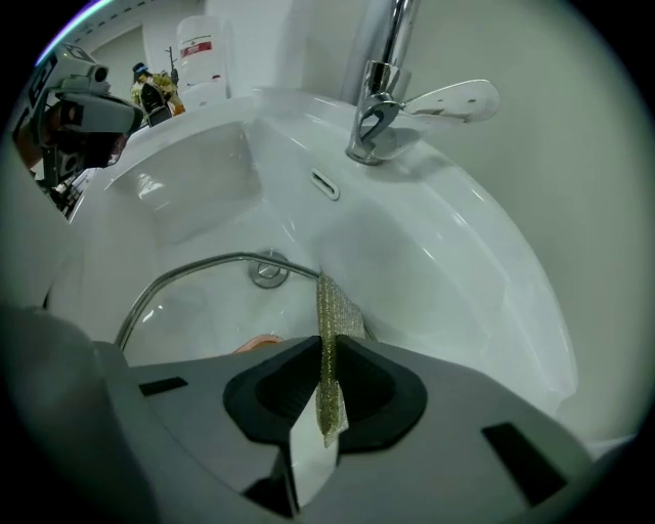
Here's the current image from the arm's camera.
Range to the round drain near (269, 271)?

23.7 centimetres

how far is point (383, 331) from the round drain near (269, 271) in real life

19.0 centimetres

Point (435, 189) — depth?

15.0 centimetres

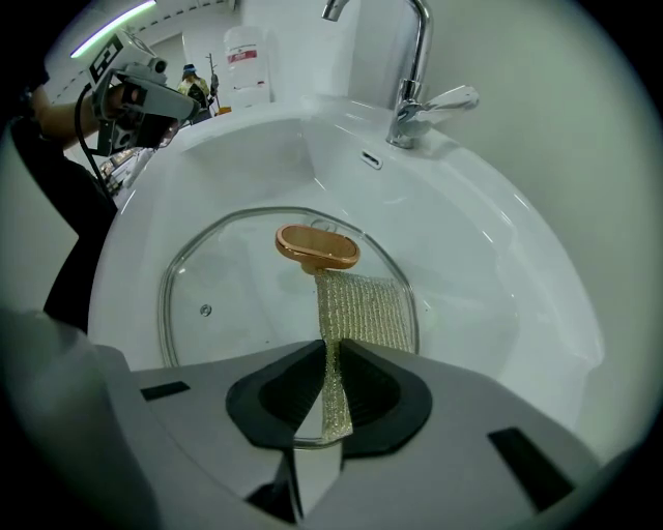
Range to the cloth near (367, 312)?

12.7 centimetres

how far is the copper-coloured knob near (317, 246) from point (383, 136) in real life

27.0 centimetres

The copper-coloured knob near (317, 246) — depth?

13.6 centimetres

